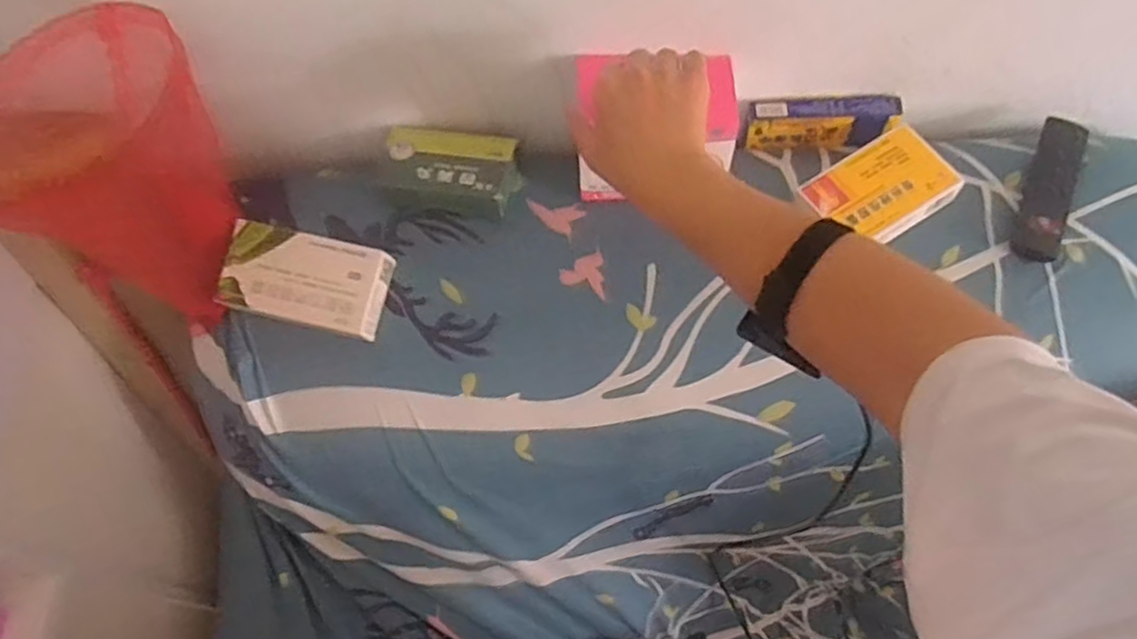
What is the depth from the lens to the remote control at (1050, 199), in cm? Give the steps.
Opposite edges: (1066, 120), (1027, 262)
Real size across the view ≈ 13.5 cm
Size in the image = √((1066 - 1027)² + (262 - 120)²) = 147 px
Focal length ≈ 700 px
Depth = focal length · real size / size in the image = 700 · 13.5 / 147 = 64.3 cm
